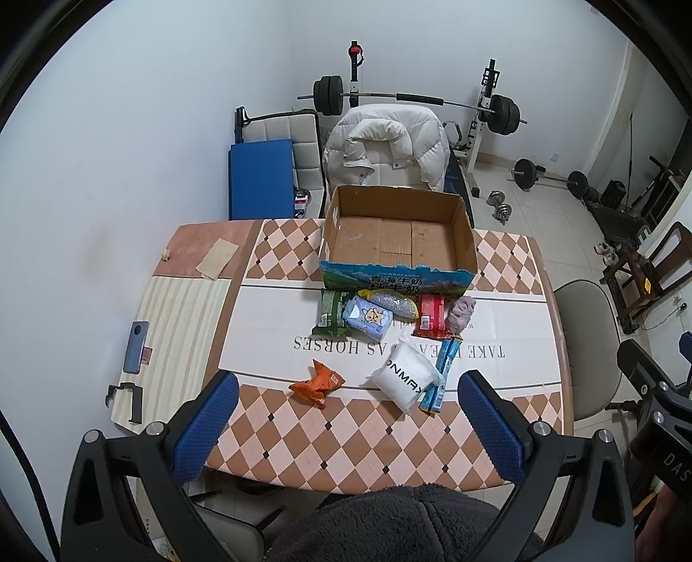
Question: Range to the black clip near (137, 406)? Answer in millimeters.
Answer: 457 millimeters

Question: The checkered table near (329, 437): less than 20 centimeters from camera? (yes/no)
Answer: No

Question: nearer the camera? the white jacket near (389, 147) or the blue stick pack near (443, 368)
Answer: The blue stick pack

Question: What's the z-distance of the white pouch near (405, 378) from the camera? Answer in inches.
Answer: 17.6 inches

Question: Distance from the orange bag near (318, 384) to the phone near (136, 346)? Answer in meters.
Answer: 0.523 meters

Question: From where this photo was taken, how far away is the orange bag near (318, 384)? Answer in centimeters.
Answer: 46.5 centimeters

